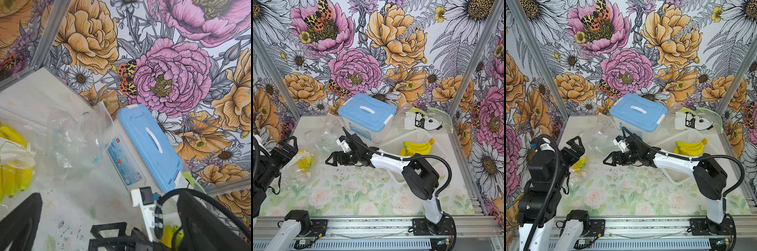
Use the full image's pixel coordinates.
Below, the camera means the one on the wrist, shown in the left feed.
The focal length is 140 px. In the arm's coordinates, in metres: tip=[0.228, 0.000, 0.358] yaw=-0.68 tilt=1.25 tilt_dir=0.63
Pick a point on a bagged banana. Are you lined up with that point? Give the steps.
Bagged banana: pixel (6, 176)
Spot straight below the gripper: (14, 231)
Gap right in the image ≈ -0.059 m
Gap up in the image ≈ 0.084 m
Image right, in the arm's axes = (cos(yaw), sin(yaw)) = (cos(-0.68), sin(-0.68)) = (0.778, -0.629)
Image up, in the arm's axes = (-sin(yaw), cos(yaw)) = (0.629, 0.778)
Move = gap right × image right + gap up × image up = -0.059 × (0.778, -0.629) + 0.084 × (0.629, 0.778) = (0.007, 0.102) m
Goal = tip + move = (0.228, 0.000) + (0.007, 0.102) = (0.235, 0.102) m
Distance to move = √(0.007² + 0.102²) = 0.102 m
Lined up (within 0.02 m)? 0.102 ≥ 0.02, so no
